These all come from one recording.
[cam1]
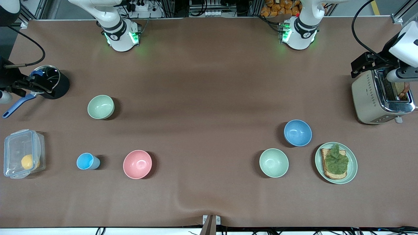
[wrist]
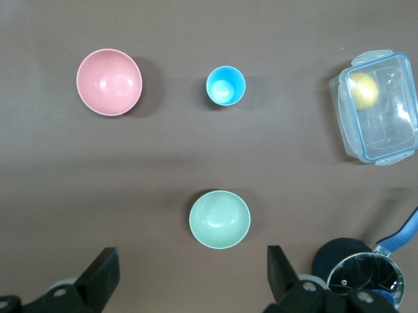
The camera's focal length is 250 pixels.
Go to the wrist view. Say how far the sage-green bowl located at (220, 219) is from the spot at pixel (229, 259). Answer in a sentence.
I get 11.1 centimetres.
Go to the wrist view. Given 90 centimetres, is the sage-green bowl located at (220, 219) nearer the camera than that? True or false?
true
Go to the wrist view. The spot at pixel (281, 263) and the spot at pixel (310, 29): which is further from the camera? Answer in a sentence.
The spot at pixel (310, 29) is the farther one.
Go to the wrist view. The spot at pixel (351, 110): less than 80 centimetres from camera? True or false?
true
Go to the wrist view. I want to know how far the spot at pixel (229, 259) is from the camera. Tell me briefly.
Depth: 62.6 centimetres.
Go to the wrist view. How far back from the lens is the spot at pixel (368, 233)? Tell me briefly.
Roughly 62.0 centimetres.
